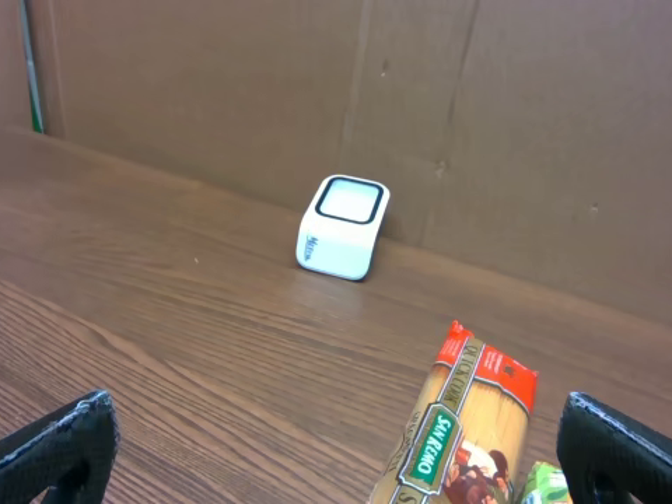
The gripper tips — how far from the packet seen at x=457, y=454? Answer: About 21.5 cm.
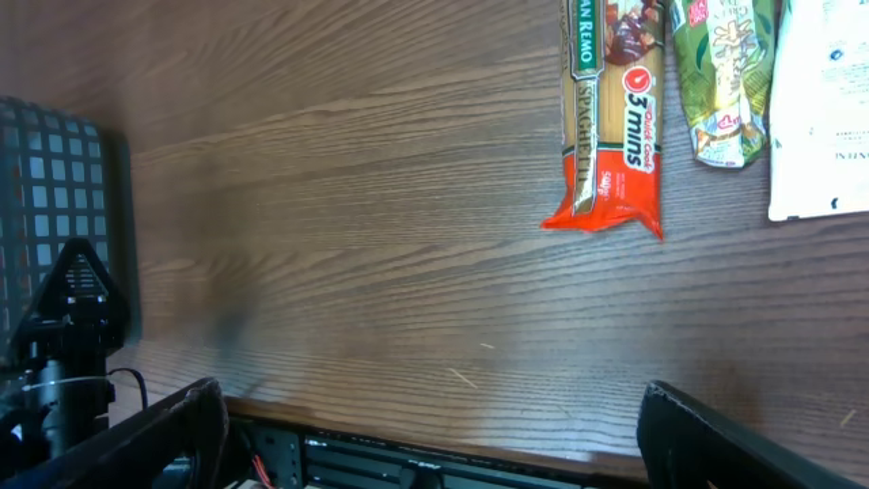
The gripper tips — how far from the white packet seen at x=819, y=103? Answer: About 32.5 cm.
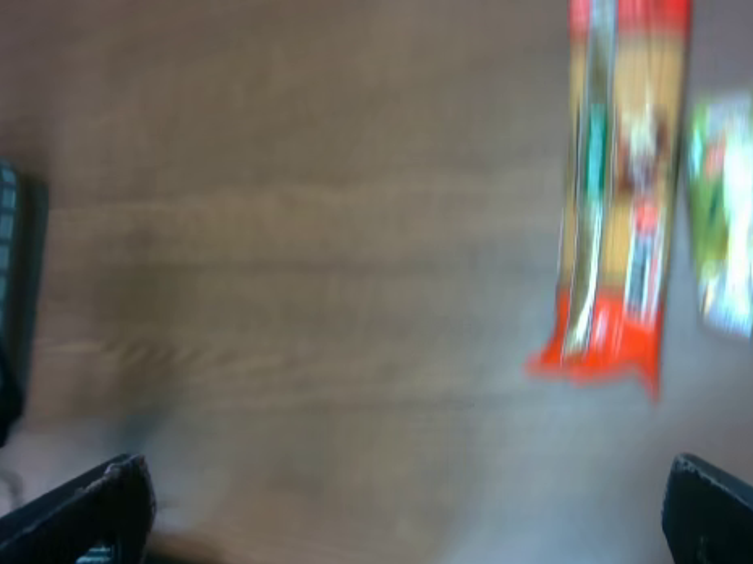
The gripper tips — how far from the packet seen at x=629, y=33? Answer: About 38.5 cm.
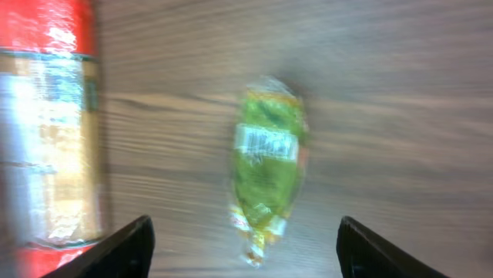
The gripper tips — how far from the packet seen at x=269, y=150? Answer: About 9.0 cm.
